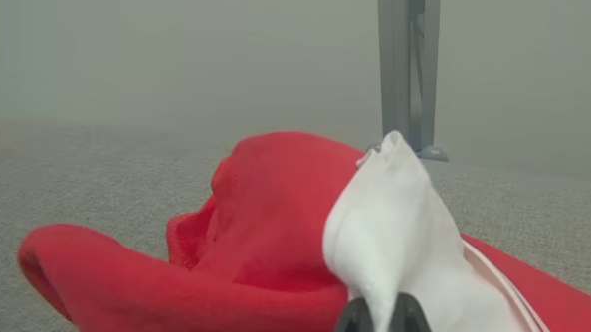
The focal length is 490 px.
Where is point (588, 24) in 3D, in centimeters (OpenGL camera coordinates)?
(29.8, 14.7, -49.7)

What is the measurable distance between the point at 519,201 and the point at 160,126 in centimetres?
66.7

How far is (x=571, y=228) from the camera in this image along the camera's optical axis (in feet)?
0.83

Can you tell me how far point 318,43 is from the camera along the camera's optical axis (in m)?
0.66

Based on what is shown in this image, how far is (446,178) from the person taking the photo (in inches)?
12.89

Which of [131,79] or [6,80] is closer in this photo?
[131,79]

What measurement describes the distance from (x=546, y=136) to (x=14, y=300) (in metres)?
0.55

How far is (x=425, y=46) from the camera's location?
59.9 centimetres

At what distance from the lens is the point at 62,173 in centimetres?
38.2

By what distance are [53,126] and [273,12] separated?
29.7 centimetres

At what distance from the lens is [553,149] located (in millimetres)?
567

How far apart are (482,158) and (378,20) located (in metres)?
0.21

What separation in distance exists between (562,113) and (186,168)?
42.3cm

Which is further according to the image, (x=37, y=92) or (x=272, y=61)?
(x=37, y=92)

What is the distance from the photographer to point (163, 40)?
76.8 cm

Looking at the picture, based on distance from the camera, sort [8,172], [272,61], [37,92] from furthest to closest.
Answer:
[37,92] → [272,61] → [8,172]

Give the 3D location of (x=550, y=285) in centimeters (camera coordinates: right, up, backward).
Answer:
(11.6, -5.3, -20.5)

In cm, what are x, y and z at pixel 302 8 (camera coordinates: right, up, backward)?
(1.3, 18.6, -64.6)

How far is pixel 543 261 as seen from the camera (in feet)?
0.74

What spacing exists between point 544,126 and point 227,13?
1.385 ft

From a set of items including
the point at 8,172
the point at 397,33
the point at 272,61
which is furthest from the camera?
the point at 272,61

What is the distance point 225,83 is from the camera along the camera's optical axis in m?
0.75
